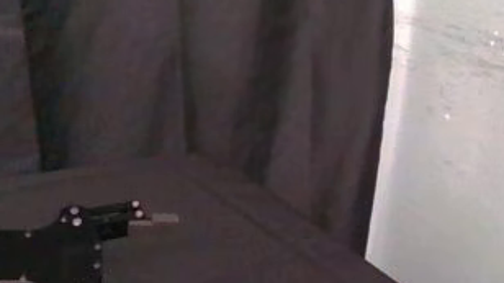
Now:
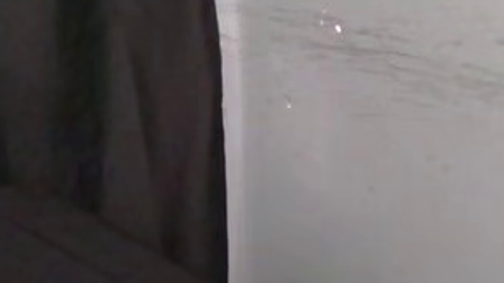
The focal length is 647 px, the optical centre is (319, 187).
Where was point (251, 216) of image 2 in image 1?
[393, 213]
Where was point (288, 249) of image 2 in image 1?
[424, 249]
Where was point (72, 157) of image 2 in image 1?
[249, 136]
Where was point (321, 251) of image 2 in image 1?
[456, 255]
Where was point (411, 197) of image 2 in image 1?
out of view
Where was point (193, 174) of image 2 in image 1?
[349, 166]
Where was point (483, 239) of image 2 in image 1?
out of view
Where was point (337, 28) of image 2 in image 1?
out of view
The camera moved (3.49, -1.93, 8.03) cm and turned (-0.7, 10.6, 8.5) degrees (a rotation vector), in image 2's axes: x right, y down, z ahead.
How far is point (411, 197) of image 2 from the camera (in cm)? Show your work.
In image 1: out of view, so can't triangulate
Estimated depth ~ 77.9 cm
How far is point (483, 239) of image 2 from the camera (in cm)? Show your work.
In image 1: out of view, so can't triangulate
Estimated depth ~ 72.6 cm
